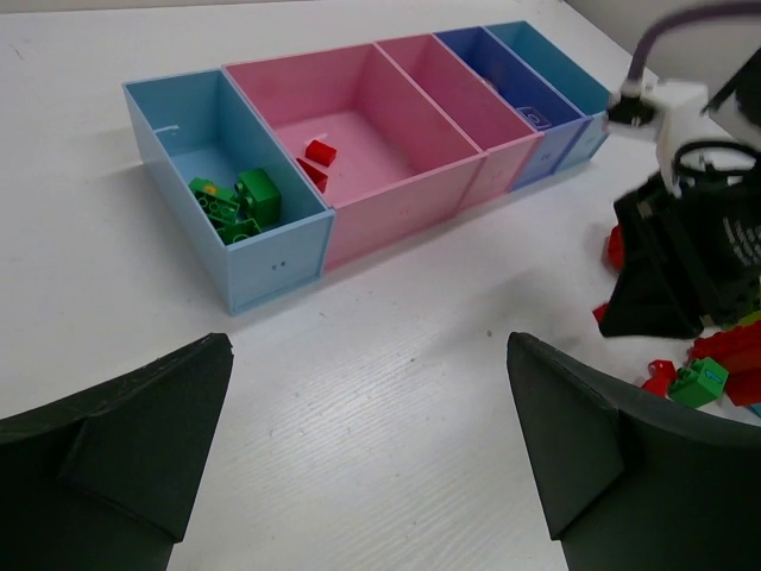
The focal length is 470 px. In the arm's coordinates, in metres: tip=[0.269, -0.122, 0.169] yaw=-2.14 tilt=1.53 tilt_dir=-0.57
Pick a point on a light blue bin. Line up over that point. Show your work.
Light blue bin: pixel (196, 130)
Where the gripper would land: (314, 479)
Gap right in the picture ~ -0.124 m
Gap up in the picture ~ 0.261 m
Picture right, in the arm's axes = (cos(yaw), sin(yaw)) = (cos(-2.14), sin(-2.14)) = (-0.539, -0.842)
Picture up, in the arm's axes = (-sin(yaw), cos(yaw)) = (0.842, -0.539)
Move = gap right * picture right + gap up * picture up = -0.124 * (-0.539, -0.842) + 0.261 * (0.842, -0.539) = (0.287, -0.036) m
Target = tip + move = (0.269, -0.122) + (0.287, -0.036) = (0.556, -0.158) m
Distance to move = sqrt(0.287**2 + (-0.036)**2) = 0.289 m
Already lined up (within 0.02 m)? 0.289 >= 0.02, so no
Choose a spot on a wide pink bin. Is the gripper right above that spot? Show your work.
Wide pink bin: pixel (406, 167)
Where the gripper would land: (314, 479)
Gap right in the picture ~ 0.061 m
Gap up in the picture ~ 0.288 m
Picture right, in the arm's axes = (cos(yaw), sin(yaw)) = (cos(-2.14), sin(-2.14)) = (-0.539, -0.842)
Picture up, in the arm's axes = (-sin(yaw), cos(yaw)) = (0.842, -0.539)
Move = gap right * picture right + gap up * picture up = 0.061 * (-0.539, -0.842) + 0.288 * (0.842, -0.539) = (0.210, -0.207) m
Target = tip + move = (0.269, -0.122) + (0.210, -0.207) = (0.479, -0.329) m
Distance to move = sqrt(0.210**2 + (-0.207)**2) = 0.295 m
Lined up (within 0.02 m)? 0.295 >= 0.02, so no
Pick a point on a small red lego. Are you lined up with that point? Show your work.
Small red lego: pixel (321, 154)
Where the gripper would land: (314, 479)
Gap right in the picture ~ -0.021 m
Gap up in the picture ~ 0.275 m
Picture right, in the arm's axes = (cos(yaw), sin(yaw)) = (cos(-2.14), sin(-2.14)) = (-0.539, -0.842)
Picture up, in the arm's axes = (-sin(yaw), cos(yaw)) = (0.842, -0.539)
Move = gap right * picture right + gap up * picture up = -0.021 * (-0.539, -0.842) + 0.275 * (0.842, -0.539) = (0.243, -0.131) m
Target = tip + move = (0.269, -0.122) + (0.243, -0.131) = (0.512, -0.253) m
Distance to move = sqrt(0.243**2 + (-0.131)**2) = 0.276 m
Lined up (within 0.02 m)? 0.276 >= 0.02, so no
